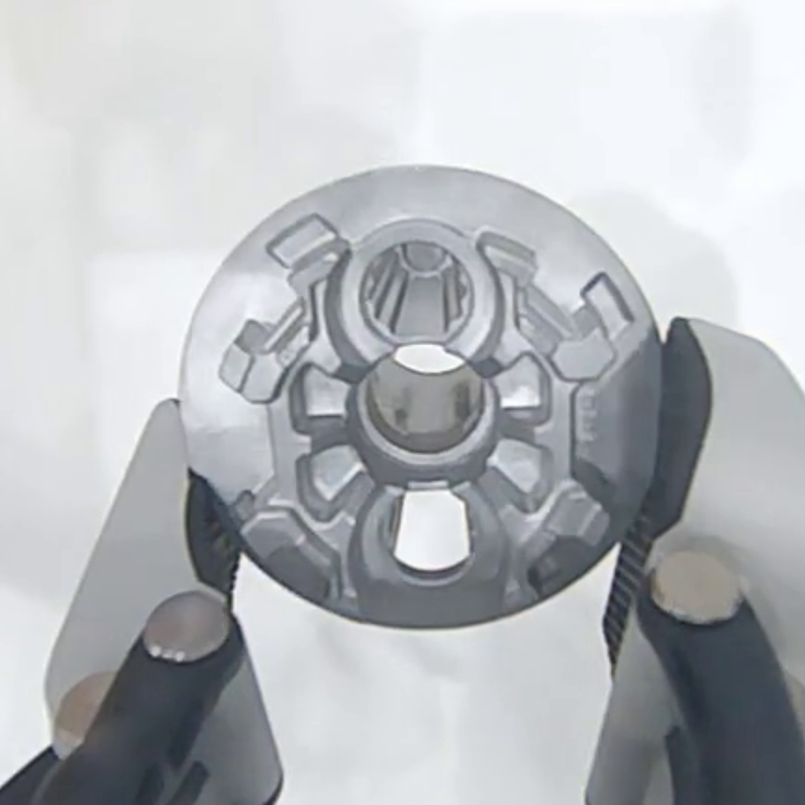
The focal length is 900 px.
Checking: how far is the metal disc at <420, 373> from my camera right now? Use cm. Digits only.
10.6
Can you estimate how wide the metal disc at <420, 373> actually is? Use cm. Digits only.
5.7
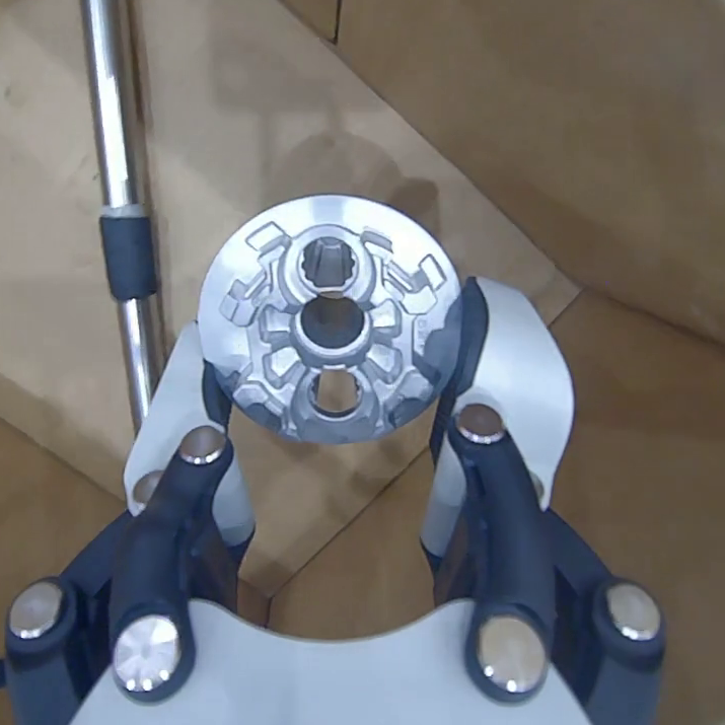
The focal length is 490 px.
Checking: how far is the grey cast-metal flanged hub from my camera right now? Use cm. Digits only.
10.6
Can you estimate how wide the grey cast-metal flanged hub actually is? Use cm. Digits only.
5.7
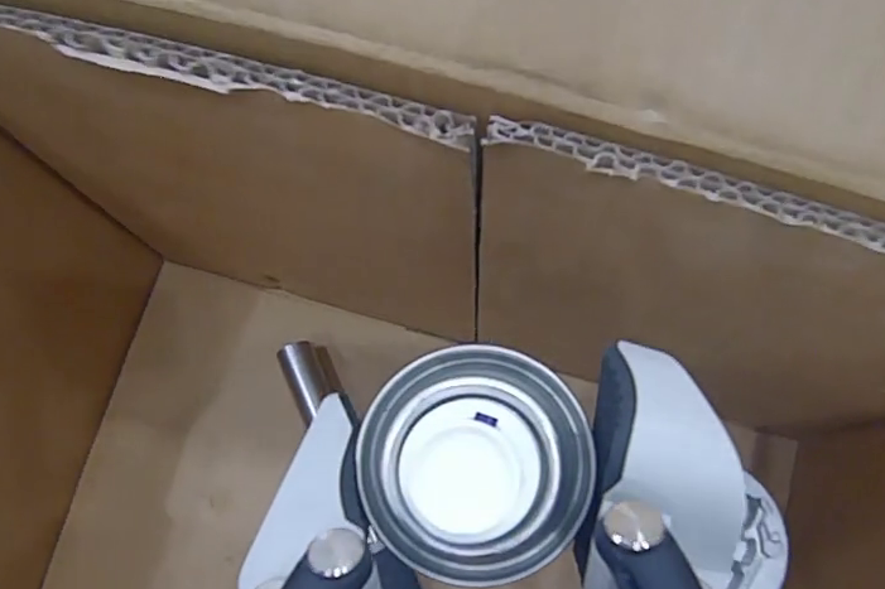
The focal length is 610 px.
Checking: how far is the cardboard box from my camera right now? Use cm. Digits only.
9.4
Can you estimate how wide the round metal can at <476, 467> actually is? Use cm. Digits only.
3.9
